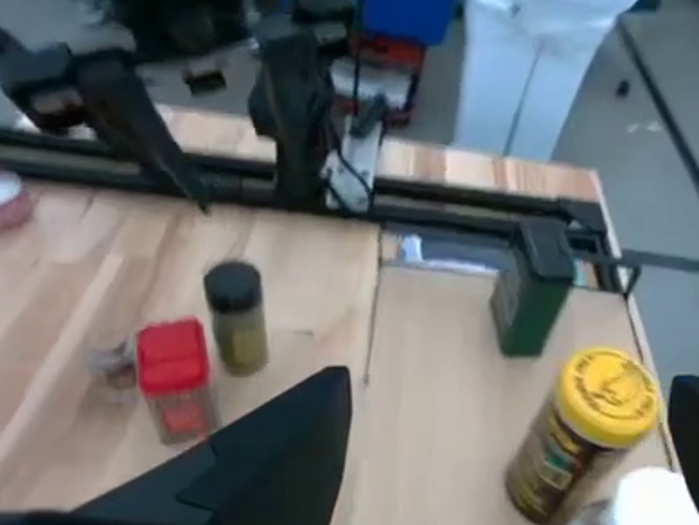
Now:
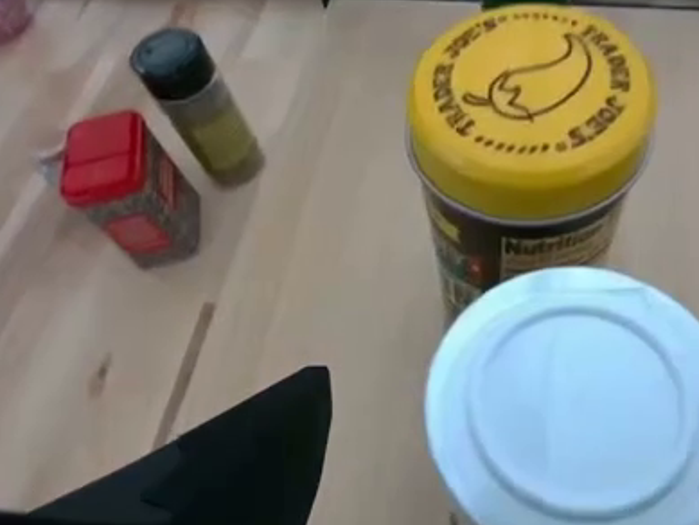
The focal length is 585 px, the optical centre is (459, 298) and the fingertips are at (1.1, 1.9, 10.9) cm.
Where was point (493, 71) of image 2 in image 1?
[600, 381]
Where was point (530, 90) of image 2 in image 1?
[619, 392]
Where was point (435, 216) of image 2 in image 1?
[564, 441]
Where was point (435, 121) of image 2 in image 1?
[582, 404]
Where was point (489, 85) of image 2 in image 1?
[600, 388]
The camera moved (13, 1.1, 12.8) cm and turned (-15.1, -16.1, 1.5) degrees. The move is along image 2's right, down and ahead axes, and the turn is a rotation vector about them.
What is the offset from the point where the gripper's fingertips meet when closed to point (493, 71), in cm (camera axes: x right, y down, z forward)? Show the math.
Match in image 1: (600, 381)
Lens distortion: small
Without the rotation = (600, 381) rotated by (15.1, 16.1, -1.5) degrees = (793, 219)
Shift in x = 793 - 493 = 300 px
Pixels from centre = 793 - 459 = 334 px
Depth = (focal length × move right - pixels from centre × move ahead) / shift = (585 × 13 - 334 × 12.8) / 300 = (7605 - 4275.2) / 300 = 3329.8 / 300 = 11.1 cm
Right of the camera = (x - centre x) × depth / focal length = (493 - 459) × 11.1 / 585 = 0.6 cm
Down from the camera = (y - centre y) × depth / focal length = (71 - 298) × 11.1 / 585 = -4.3 cm
From the fingertips = (right, down, depth) - fingertips = (0.6, -4.3, 11.1) - (1.1, 1.9, 10.9) = (-0.5, -6.2, 0.2) cm
Between the fingers? no
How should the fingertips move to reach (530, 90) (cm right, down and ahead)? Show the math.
Match in image 1: (619, 392)
Lens distortion: small
Without the rotation = (619, 392) rotated by (15.1, 16.1, -1.5) degrees = (816, 231)
Shift in x = 816 - 530 = 286 px
Pixels from centre = 816 - 459 = 357 px
Depth = (focal length × move right - pixels from centre × move ahead) / shift = (585 × 13 - 357 × 12.8) / 286 = (7605 - 4569.6) / 286 = 3035.4 / 286 = 10.6 cm
Right of the camera = (x - centre x) × depth / focal length = (530 - 459) × 10.6 / 585 = 1.3 cm
Down from the camera = (y - centre y) × depth / focal length = (90 - 298) × 10.6 / 585 = -3.8 cm
From the fingertips = (right, down, depth) - fingertips = (1.3, -3.8, 10.6) - (1.1, 1.9, 10.9) = (0.2, -5.7, -0.3) cm
Between the fingers? no
